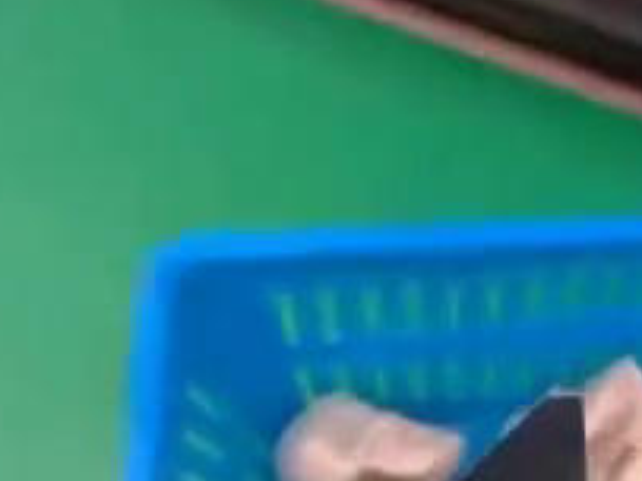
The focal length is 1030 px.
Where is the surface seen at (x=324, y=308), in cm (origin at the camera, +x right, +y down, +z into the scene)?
(0.1, 1.2, 18.1)

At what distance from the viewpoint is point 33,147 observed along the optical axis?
243mm

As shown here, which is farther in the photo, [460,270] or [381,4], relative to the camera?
[381,4]

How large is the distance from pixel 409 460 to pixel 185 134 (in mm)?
91

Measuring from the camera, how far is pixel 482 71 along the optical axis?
24.1 centimetres

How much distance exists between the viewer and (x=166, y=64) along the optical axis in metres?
0.250

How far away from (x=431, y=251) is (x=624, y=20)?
100mm

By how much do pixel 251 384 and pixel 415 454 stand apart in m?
0.033

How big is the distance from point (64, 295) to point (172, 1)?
0.254 ft

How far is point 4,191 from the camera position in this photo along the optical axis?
23.8 centimetres

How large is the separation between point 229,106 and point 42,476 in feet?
0.286

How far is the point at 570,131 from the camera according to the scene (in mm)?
229

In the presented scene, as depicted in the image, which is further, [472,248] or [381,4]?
[381,4]

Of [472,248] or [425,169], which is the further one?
[425,169]

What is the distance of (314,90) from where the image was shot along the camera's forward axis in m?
0.242

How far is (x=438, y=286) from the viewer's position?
0.173m

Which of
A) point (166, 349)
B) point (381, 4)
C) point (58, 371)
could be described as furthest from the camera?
point (381, 4)

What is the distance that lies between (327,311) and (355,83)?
0.252 ft

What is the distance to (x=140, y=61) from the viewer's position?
25.1 centimetres

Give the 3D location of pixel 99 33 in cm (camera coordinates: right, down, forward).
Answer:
(-4.8, -4.7, 25.7)

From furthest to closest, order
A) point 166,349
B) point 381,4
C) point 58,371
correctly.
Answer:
1. point 381,4
2. point 58,371
3. point 166,349

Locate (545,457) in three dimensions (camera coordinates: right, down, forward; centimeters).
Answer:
(1.9, 1.9, 8.7)

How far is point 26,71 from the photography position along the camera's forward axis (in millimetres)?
254
